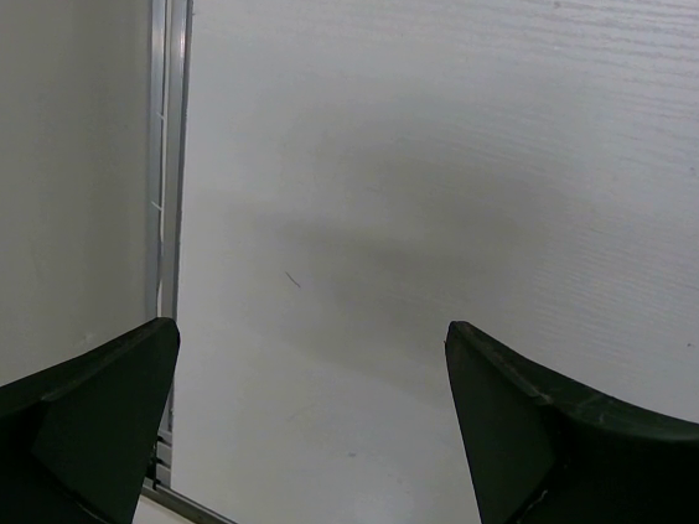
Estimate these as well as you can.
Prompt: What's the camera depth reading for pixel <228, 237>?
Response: approximately 32.4 centimeters

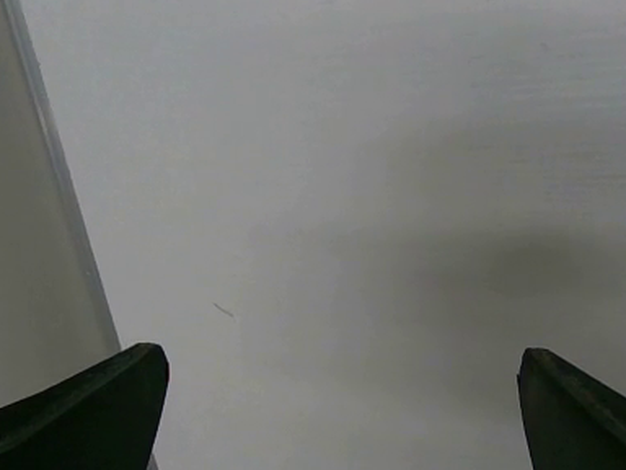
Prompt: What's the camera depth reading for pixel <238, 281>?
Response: approximately 34.9 centimeters

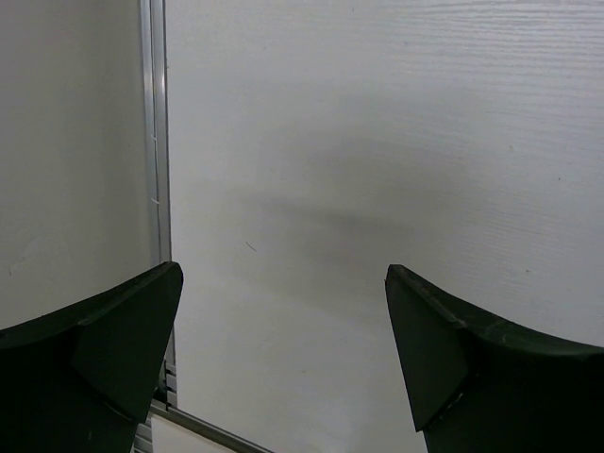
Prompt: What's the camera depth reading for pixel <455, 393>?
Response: approximately 8.4 centimeters

